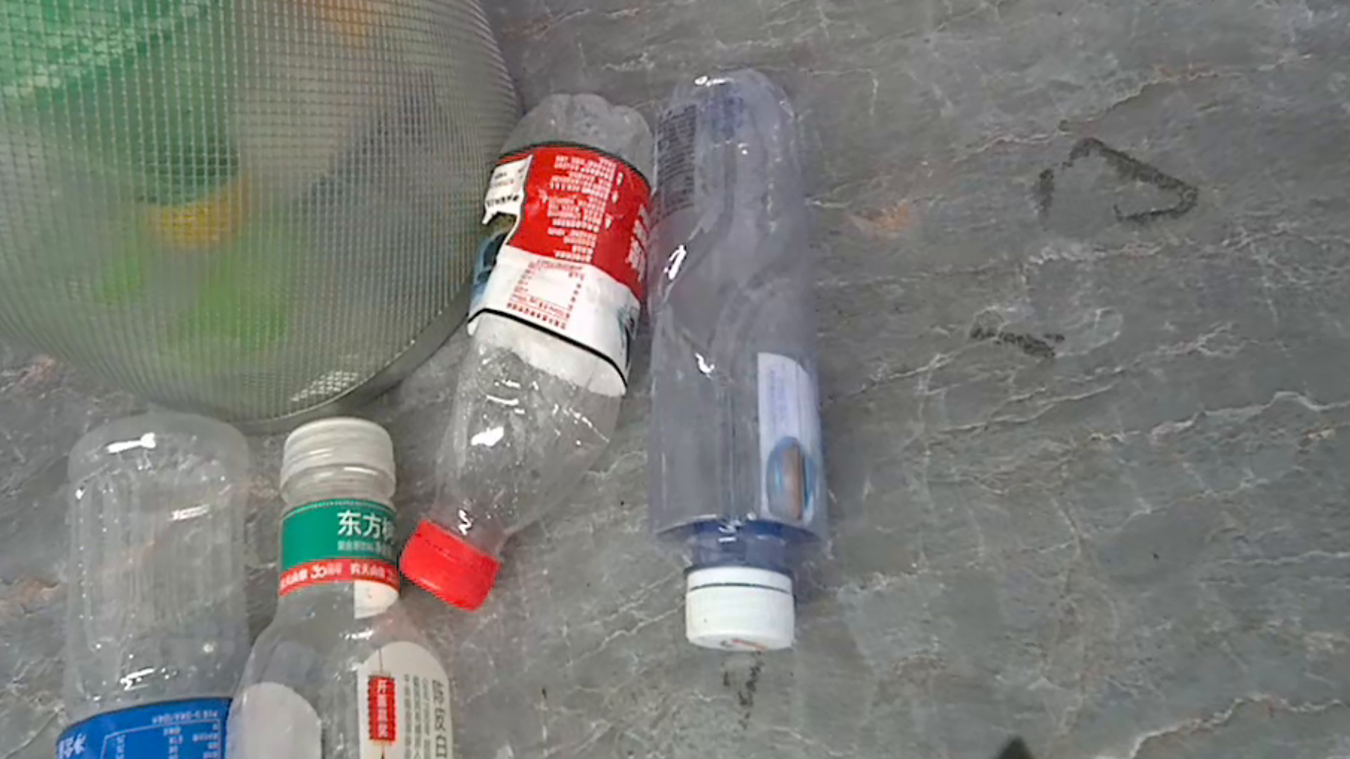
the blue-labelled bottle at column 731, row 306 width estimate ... 5 centimetres
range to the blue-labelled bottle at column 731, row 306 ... 32 centimetres
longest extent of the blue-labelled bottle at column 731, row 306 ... 18 centimetres
